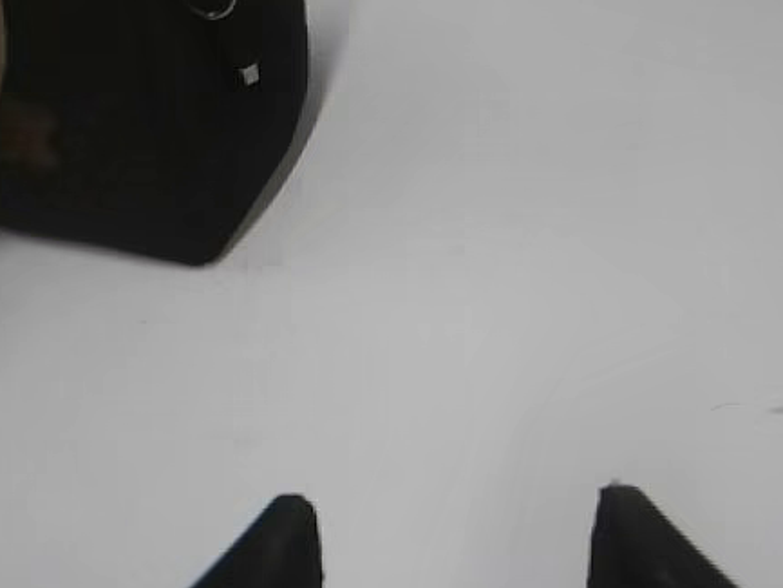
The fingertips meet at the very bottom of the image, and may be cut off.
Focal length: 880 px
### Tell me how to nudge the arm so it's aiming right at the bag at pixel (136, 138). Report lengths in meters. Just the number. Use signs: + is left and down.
(0.130, -0.010)

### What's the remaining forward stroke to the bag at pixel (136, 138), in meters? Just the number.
0.285

